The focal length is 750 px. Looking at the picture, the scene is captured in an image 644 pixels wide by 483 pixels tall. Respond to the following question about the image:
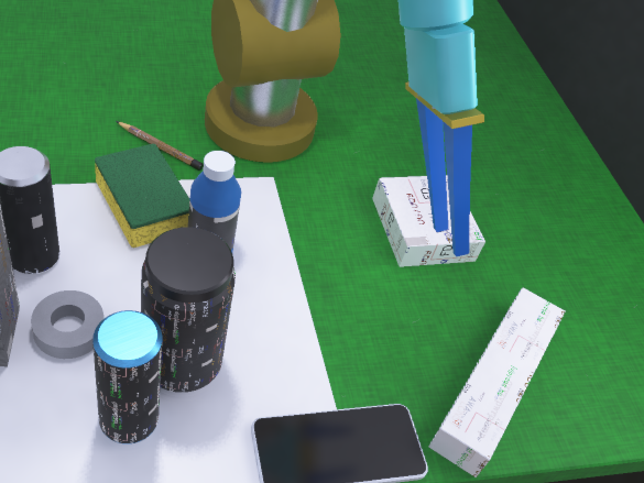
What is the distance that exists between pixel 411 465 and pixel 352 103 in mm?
533

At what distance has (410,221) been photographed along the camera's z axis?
855mm

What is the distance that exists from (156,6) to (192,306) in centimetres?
67.6

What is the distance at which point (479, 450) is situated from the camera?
2.215ft

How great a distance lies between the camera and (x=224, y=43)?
2.813ft

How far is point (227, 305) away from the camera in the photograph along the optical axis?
0.63 m

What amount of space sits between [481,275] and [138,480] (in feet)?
1.46

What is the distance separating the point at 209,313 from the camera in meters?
0.61

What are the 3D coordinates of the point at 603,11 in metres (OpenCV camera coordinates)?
(0.381, -0.312, 1.041)

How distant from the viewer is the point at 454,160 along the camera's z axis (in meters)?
0.54

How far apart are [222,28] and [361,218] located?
27.3cm

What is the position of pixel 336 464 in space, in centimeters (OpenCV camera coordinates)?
(1.3, 19.9, 67.0)

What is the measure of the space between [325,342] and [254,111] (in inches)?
12.09

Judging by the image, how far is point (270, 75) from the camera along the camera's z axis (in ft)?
2.78

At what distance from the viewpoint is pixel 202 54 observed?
3.465ft

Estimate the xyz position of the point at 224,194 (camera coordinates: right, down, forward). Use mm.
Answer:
(-96, -47, 732)

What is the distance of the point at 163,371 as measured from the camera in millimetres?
668
